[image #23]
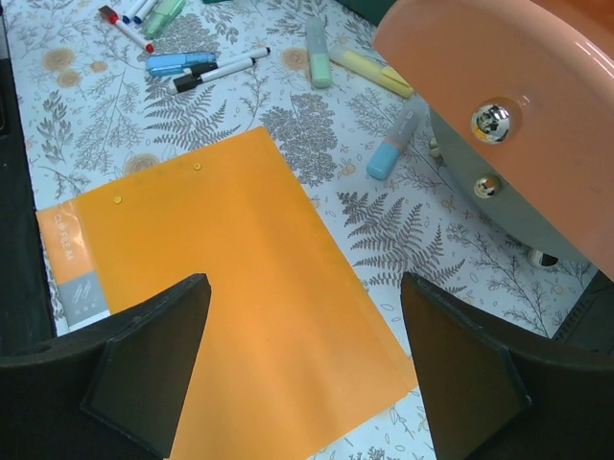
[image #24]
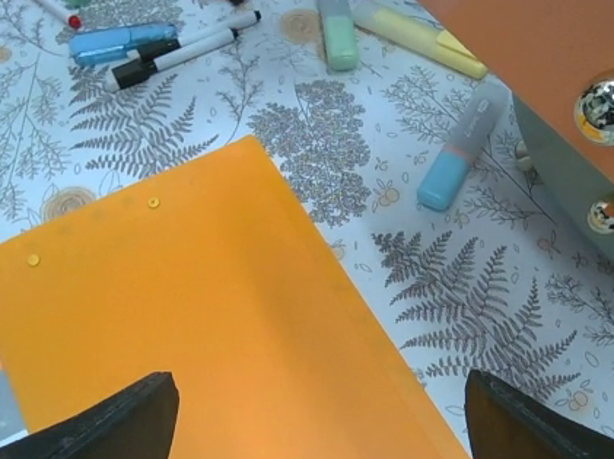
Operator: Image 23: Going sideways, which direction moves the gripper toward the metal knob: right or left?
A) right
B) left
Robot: A)
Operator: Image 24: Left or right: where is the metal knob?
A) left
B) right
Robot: B)
